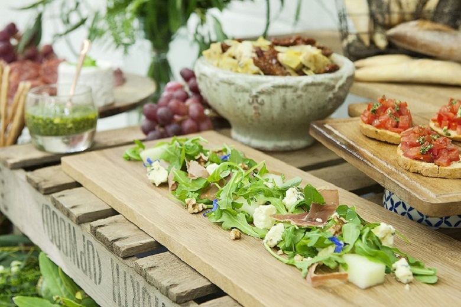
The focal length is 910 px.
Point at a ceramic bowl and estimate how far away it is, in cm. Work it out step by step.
Pixel: (273, 102)
Endpoints: (208, 102), (343, 101)
Apparent size = sqrt((343 - 208)^2 + (102 - 101)^2) = 135 px
Actual size ≈ 19.3 cm
Depth = focal length * actual size / apparent size = 910 * 19.3 / 135 = 130.1 cm
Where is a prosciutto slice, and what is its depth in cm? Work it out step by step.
Pixel: (314, 212)
Endpoints: (276, 220), (338, 201)
Apparent size = sqrt((338 - 276)^2 + (220 - 201)^2) = 65 px
Actual size ≈ 7.3 cm
Depth = focal length * actual size / apparent size = 910 * 7.3 / 65 = 102.2 cm
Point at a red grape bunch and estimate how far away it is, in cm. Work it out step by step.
Pixel: (177, 110)
Endpoints: (146, 136), (199, 90)
Apparent size = sqrt((199 - 146)^2 + (136 - 90)^2) = 70 px
Actual size ≈ 10.9 cm
Depth = focal length * actual size / apparent size = 910 * 10.9 / 70 = 141.7 cm
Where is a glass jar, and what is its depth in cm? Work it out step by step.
Pixel: (61, 118)
Endpoints: (26, 102), (94, 133)
Apparent size = sqrt((94 - 26)^2 + (133 - 102)^2) = 75 px
Actual size ≈ 10.9 cm
Depth = focal length * actual size / apparent size = 910 * 10.9 / 75 = 132.3 cm
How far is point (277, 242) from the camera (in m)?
1.015
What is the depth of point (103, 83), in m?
1.489
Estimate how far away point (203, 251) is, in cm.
102.0
